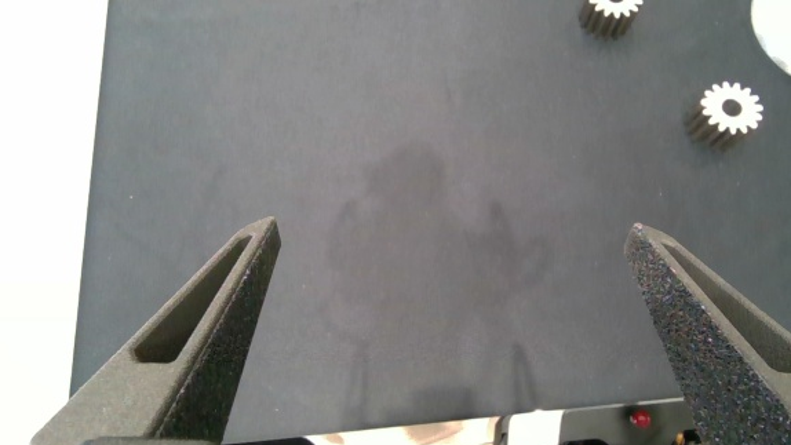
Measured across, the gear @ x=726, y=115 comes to 0.040 metres.
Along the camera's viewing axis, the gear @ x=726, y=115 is 0.331 metres out.
